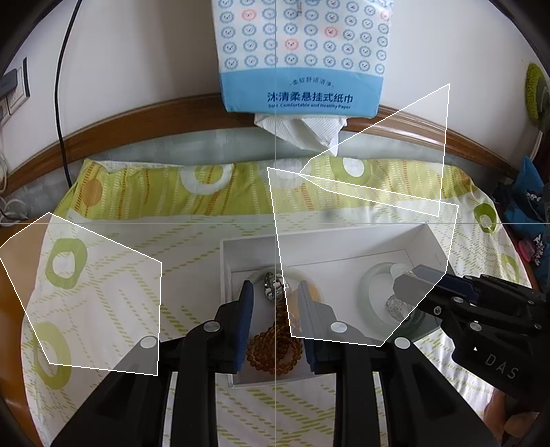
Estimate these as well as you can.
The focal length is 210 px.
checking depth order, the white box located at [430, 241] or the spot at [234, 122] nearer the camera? white box located at [430, 241]
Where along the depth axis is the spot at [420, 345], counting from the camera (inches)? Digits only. 5.2
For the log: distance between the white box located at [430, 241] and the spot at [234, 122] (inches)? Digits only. 9.2
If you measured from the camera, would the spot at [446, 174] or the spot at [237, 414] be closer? spot at [237, 414]
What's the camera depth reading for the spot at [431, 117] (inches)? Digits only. 9.4
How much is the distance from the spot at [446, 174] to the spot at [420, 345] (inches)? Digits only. 11.7
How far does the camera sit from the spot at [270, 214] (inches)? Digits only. 8.6
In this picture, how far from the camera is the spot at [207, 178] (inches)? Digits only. 9.4
